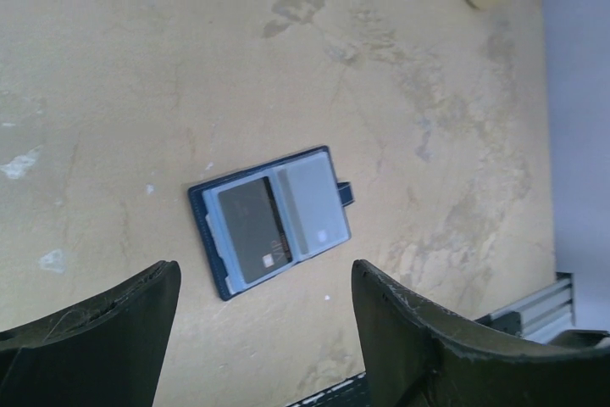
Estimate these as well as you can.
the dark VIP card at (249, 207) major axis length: 8.5 cm
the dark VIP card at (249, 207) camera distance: 32.5 cm
